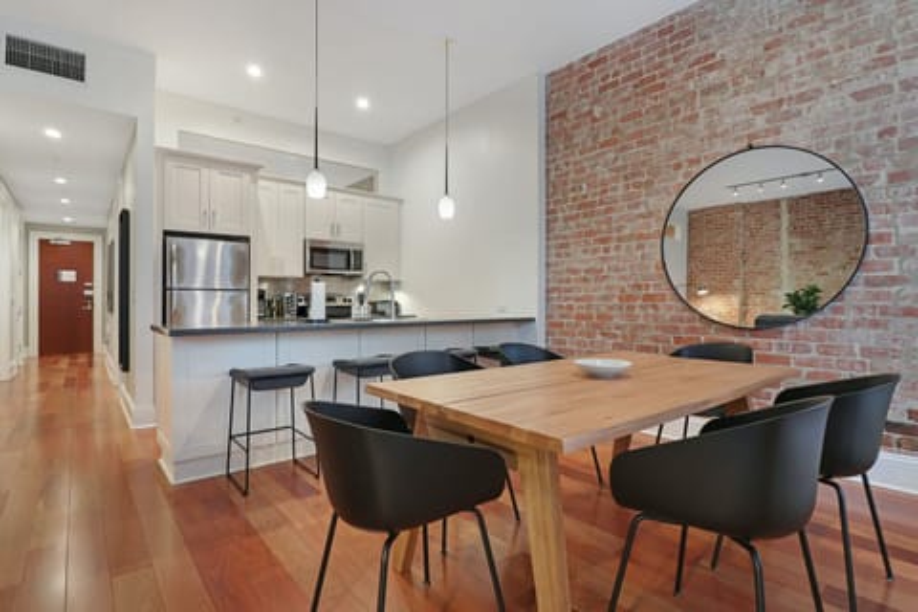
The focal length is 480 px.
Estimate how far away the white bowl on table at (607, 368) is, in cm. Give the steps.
Opposite edges: (574, 364), (632, 366)
Physical span ~ 24.2 cm
Span in pixels = sqrt((632 - 574)**2 + (366 - 364)**2) = 58 px
Depth = focal length * physical span / span in pixels = 480 * 24.2 / 58 = 200.3 cm
